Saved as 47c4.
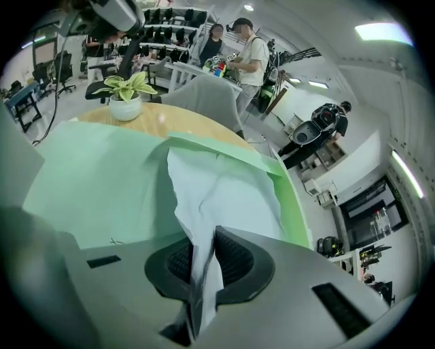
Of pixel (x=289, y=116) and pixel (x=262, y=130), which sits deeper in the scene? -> Pixel (x=289, y=116)
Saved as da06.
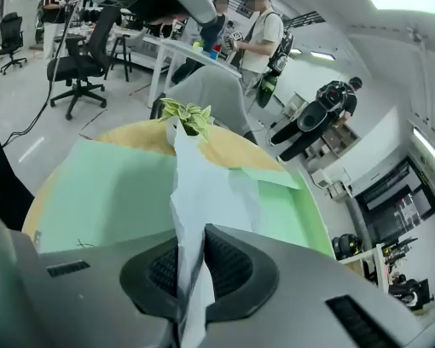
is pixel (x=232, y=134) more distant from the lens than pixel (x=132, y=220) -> Yes
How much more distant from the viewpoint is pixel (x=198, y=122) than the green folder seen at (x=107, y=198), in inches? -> About 2.0 inches
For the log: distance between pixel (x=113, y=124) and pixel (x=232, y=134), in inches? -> About 48.4 inches
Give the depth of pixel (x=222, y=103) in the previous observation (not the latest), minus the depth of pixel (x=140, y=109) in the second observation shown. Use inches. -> -23.7 inches
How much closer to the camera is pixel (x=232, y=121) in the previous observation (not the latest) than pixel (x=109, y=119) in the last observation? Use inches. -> 13.8 inches
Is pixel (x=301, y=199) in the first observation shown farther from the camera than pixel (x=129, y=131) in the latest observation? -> Yes
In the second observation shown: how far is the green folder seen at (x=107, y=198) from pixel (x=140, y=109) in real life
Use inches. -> About 57.7 inches
